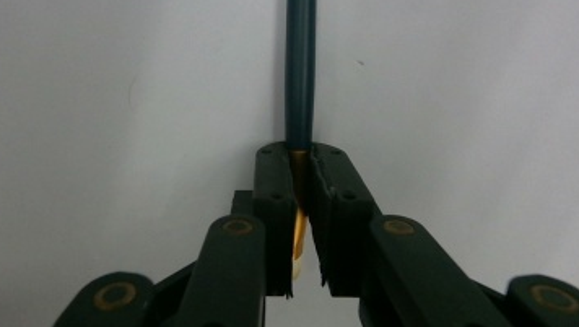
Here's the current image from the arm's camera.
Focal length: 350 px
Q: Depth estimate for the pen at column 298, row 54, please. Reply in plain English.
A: Roughly 8.0 centimeters from the viewpoint.
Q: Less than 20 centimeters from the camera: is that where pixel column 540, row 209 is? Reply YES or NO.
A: YES
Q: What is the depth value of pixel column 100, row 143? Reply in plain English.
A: 10.0 centimeters, roughly.
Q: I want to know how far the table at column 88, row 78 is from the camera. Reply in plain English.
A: It's roughly 9.4 centimeters from the lens.
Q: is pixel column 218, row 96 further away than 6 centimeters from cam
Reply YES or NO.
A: YES
